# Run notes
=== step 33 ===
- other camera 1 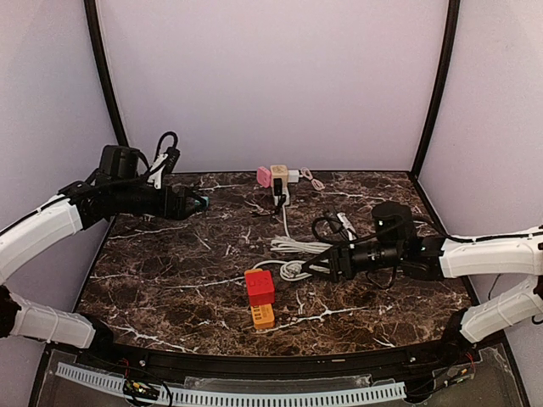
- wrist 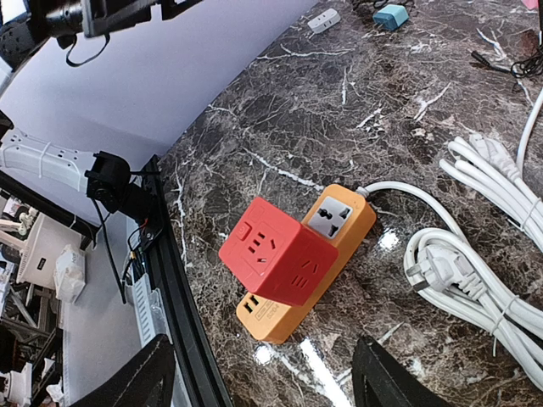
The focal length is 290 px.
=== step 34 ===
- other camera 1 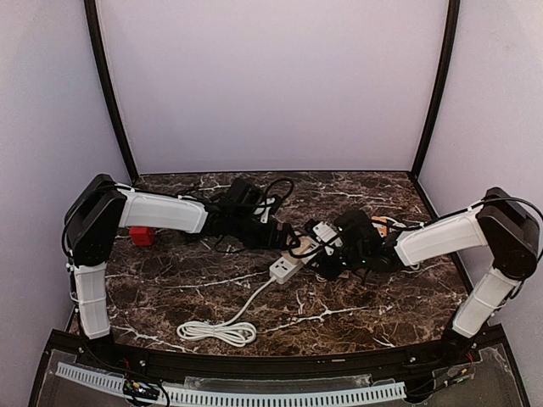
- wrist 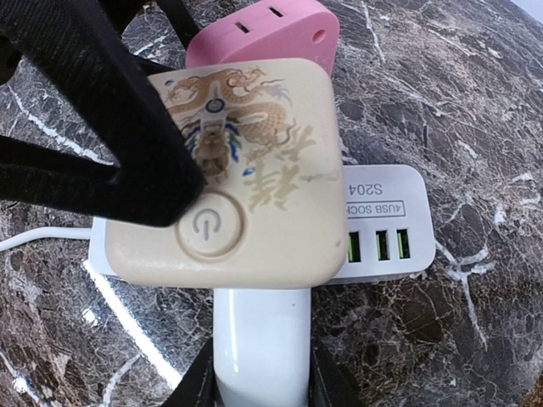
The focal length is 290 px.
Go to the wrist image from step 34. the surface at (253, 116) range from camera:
6.2cm
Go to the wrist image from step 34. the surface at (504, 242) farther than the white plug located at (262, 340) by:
6.0cm
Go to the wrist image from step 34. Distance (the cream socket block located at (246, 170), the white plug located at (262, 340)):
4.4cm
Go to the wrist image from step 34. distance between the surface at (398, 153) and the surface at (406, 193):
5.0cm
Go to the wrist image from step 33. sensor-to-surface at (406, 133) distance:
28.0cm
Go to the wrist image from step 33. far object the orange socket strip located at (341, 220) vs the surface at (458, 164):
The orange socket strip located at (341, 220)
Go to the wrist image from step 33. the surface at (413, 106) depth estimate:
28.9cm
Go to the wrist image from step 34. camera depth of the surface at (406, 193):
11.6cm
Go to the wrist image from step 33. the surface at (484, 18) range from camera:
26.7cm
